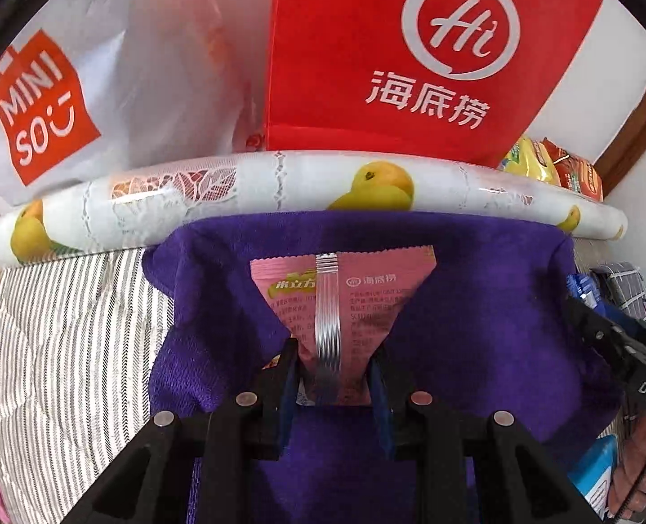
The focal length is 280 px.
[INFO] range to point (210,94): 14.6 centimeters
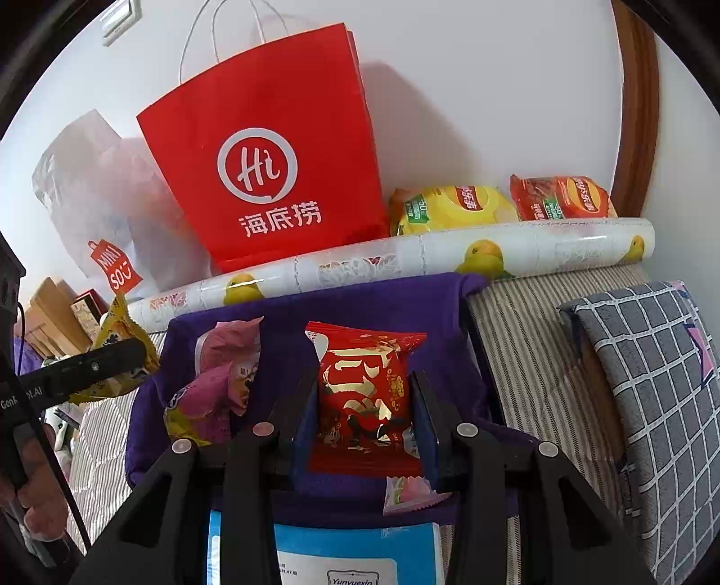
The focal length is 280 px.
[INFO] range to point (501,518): 4.3 centimeters
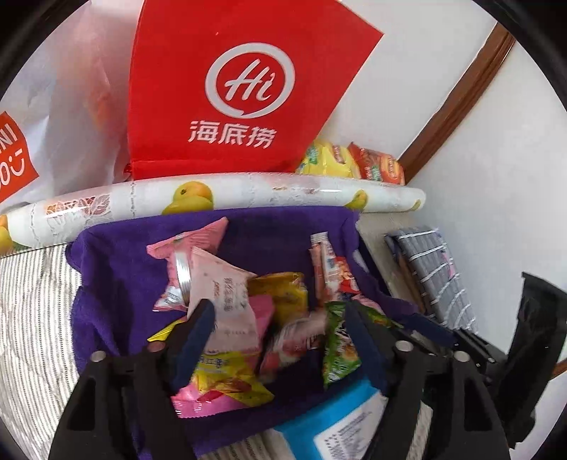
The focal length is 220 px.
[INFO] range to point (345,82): 18.2 centimeters
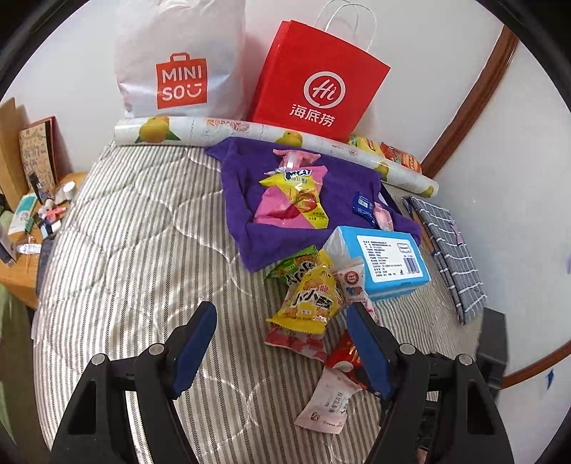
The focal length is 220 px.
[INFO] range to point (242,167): 29.9 centimeters
